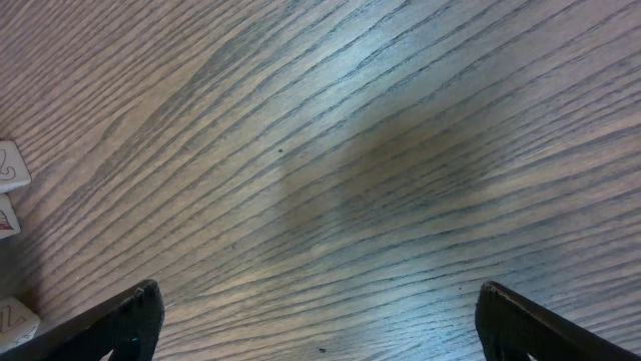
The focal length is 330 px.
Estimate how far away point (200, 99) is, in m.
0.177
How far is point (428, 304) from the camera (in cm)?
17.4
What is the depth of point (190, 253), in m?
0.201
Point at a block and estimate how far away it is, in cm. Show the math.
Location: (18, 173)
Edges: (15, 144), (15, 188)
Size in the image = 188 - 144 = 44 px
Actual size ~ 2.9 cm
Distance from the camera = focal length * actual size / size in the image = 330 * 2.9 / 44 = 21.8 cm
